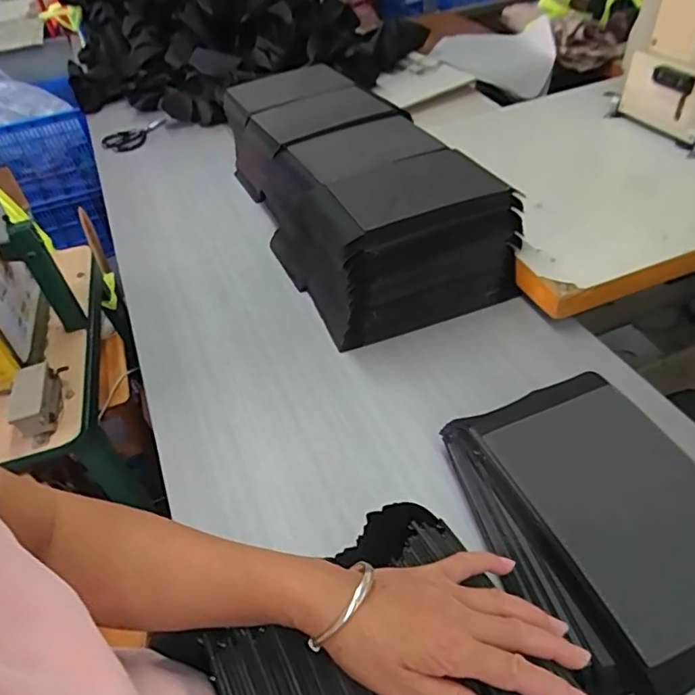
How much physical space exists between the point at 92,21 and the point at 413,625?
1.823 meters

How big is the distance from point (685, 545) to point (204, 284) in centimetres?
74.7

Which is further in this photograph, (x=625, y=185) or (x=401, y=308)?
(x=625, y=185)

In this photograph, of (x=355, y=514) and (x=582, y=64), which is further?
(x=582, y=64)

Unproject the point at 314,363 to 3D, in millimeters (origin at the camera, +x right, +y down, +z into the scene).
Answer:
(-48, 23, 769)

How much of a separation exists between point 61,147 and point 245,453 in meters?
1.730

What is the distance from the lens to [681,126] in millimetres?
973

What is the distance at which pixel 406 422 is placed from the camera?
678 millimetres

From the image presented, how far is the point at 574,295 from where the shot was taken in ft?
2.417

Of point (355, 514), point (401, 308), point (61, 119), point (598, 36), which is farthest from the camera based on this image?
point (61, 119)

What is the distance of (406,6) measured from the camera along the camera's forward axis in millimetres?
2469

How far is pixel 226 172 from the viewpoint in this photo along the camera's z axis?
118.9 centimetres

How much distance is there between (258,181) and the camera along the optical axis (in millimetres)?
1036

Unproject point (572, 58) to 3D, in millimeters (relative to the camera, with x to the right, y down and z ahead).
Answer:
(621, -798, 1494)

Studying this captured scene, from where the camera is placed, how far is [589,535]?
1.524 feet

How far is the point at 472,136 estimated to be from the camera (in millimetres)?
1352

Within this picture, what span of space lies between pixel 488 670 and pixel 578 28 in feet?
5.118

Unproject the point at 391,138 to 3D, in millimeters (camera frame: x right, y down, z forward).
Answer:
(74, -349, 905)

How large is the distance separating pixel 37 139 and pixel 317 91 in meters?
1.314

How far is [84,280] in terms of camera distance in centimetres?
94.1

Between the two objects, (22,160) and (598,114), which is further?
(22,160)

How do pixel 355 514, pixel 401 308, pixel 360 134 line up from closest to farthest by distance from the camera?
pixel 355 514, pixel 401 308, pixel 360 134

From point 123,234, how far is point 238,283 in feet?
0.968
